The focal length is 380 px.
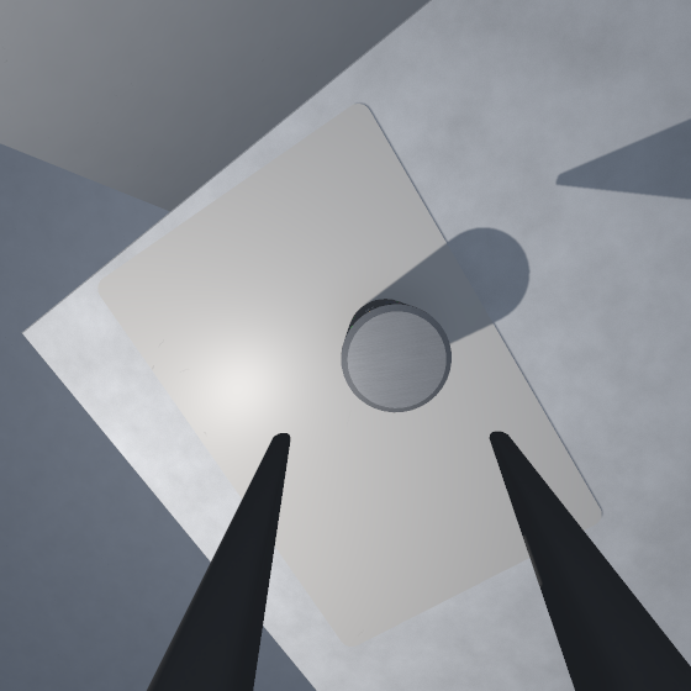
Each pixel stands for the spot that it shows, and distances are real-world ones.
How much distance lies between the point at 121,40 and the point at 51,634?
5.607 feet

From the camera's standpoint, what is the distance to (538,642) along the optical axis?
0.388 meters

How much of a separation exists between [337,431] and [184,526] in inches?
7.32

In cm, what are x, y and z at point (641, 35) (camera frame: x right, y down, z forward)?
(23.5, -24.7, 30.5)

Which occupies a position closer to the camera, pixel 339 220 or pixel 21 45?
pixel 339 220

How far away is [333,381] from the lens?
0.354 m

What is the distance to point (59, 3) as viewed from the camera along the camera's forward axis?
43.7 centimetres

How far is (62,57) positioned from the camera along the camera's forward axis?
492mm

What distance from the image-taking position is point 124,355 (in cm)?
36.1

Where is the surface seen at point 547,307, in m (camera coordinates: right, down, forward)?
(0.179, -0.033, 0.339)

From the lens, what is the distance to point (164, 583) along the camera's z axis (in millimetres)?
1227

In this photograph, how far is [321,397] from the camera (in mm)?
357

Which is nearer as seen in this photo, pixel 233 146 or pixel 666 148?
pixel 666 148

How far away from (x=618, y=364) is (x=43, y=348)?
0.532m

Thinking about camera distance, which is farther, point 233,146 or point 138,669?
point 138,669

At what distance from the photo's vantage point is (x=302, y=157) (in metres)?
0.326

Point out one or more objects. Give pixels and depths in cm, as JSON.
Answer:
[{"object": "can", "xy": [395, 355], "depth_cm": 22.5}]

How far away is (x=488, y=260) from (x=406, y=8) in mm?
903
